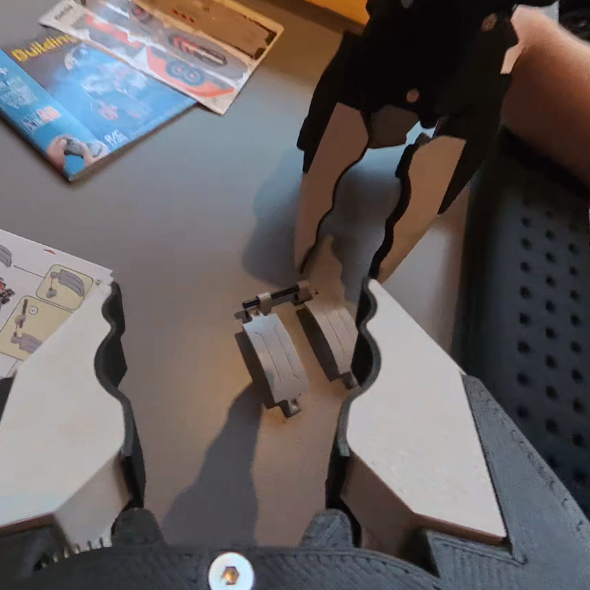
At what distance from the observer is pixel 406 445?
0.074 m

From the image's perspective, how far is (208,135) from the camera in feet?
0.971

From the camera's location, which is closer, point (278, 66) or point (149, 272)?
point (149, 272)

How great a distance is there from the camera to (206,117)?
30.3 cm

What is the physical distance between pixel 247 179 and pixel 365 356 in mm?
222

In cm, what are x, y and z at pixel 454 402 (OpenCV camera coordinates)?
(3.3, 2.3, 8.5)

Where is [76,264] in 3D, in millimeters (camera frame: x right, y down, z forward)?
(-139, -20, 224)

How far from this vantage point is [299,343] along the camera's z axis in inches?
9.91

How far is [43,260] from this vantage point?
219 millimetres

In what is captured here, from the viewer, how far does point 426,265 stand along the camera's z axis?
1.012 feet

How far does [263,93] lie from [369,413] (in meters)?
0.320

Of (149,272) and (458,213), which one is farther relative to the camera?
(458,213)

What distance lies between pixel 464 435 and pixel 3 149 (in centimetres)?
31.1

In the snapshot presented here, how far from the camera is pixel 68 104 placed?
0.264m

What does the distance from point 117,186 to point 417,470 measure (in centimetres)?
25.9

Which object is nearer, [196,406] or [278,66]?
[196,406]

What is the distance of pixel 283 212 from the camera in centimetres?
28.9
